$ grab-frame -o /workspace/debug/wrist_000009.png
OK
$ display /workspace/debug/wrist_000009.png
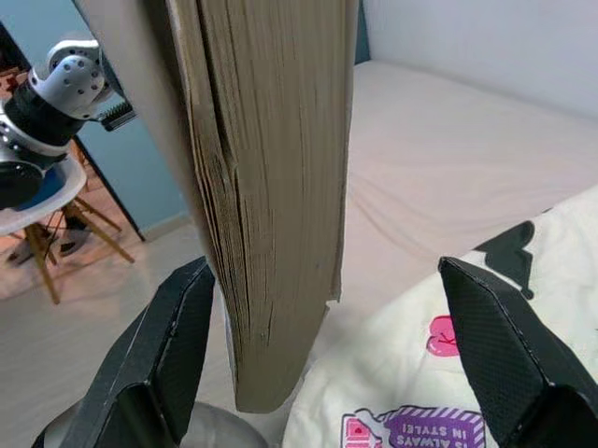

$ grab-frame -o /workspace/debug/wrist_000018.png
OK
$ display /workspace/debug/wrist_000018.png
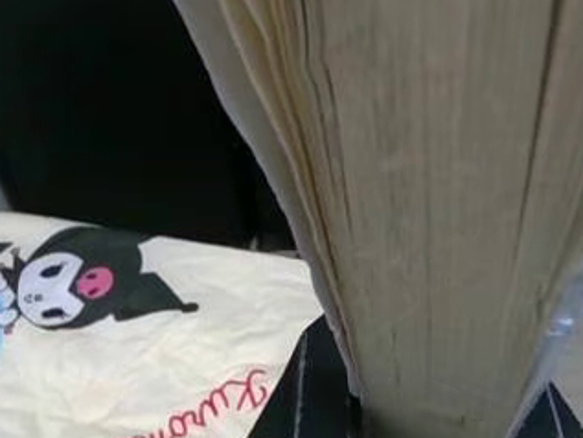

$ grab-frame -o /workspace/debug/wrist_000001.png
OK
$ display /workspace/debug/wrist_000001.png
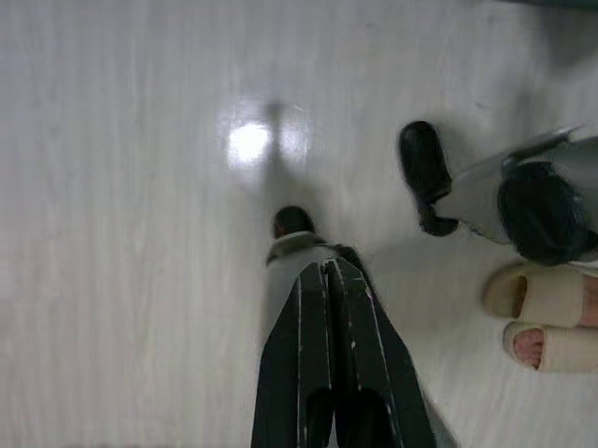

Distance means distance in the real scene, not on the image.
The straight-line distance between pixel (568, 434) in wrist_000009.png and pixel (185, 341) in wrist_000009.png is 7 cm.
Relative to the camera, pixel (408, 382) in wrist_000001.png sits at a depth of 7 cm.
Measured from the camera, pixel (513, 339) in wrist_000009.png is 8 cm away.
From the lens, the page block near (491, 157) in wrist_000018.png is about 6 cm away.
